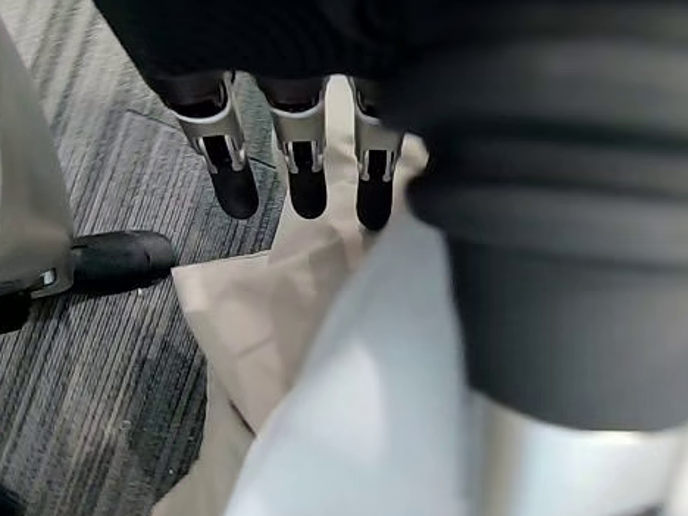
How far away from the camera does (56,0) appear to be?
1.898ft

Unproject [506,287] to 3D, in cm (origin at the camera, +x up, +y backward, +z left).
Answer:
(-0.4, -6.0, -2.2)

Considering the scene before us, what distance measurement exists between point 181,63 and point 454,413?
8.5 centimetres

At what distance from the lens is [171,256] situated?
535 mm

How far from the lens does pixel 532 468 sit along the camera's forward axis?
6.2cm

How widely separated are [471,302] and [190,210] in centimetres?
52.1

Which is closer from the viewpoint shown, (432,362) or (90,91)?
(432,362)

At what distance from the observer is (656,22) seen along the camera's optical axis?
0.047m

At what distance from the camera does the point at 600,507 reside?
0.061 m

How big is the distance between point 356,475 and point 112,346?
51.5 centimetres

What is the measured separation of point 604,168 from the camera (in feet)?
0.174

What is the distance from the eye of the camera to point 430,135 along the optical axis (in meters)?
0.062

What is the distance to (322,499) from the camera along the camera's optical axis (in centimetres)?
9.2

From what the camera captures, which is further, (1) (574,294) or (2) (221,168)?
(2) (221,168)

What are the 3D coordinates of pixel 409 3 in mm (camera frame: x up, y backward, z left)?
(32, -57, -8)

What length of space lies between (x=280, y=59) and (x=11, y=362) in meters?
0.600

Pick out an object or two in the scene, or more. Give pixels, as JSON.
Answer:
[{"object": "hanging sheet", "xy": [305, 357]}]

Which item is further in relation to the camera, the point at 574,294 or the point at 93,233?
the point at 93,233
